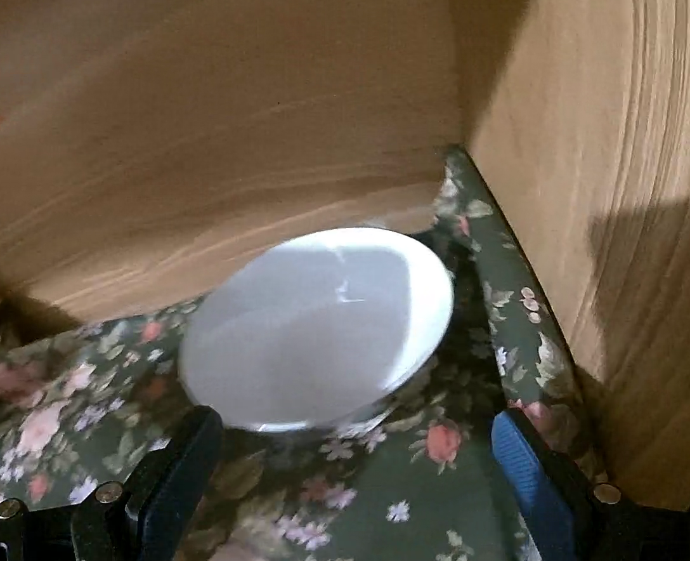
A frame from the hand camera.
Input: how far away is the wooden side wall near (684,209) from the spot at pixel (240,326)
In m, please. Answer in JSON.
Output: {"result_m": 0.226}
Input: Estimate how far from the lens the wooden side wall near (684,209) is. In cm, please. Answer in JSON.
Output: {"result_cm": 7.3}
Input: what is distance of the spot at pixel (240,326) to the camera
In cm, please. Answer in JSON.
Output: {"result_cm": 23.3}
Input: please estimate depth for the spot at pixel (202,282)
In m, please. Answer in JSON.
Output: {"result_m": 0.299}
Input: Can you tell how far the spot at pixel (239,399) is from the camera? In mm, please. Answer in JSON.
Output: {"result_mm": 193}
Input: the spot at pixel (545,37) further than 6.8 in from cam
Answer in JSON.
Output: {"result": false}
